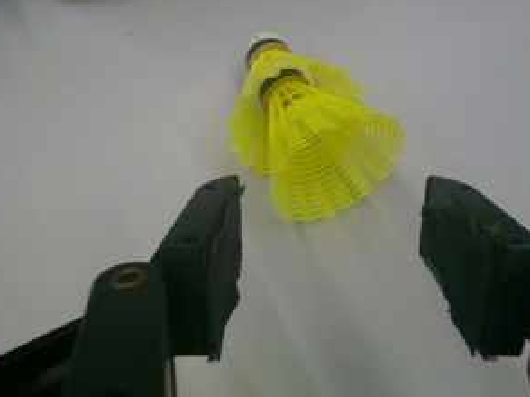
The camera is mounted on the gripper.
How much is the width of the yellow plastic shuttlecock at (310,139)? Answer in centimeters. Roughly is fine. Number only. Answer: 8
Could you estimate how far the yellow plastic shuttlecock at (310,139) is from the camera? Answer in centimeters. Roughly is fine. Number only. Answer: 17
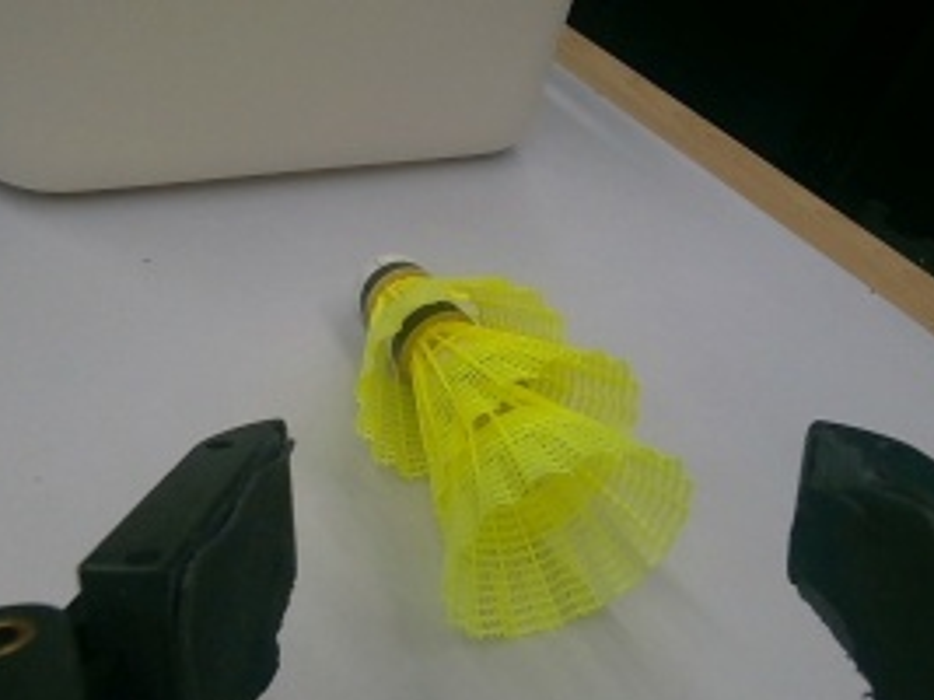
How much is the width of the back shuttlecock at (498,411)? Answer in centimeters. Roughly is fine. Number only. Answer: 7
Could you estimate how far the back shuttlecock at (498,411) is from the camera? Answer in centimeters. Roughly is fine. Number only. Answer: 19
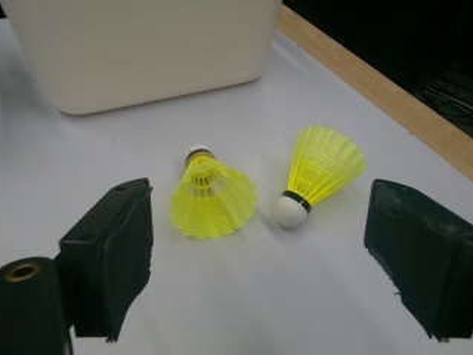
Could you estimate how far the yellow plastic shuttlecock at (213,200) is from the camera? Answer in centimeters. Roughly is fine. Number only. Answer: 27
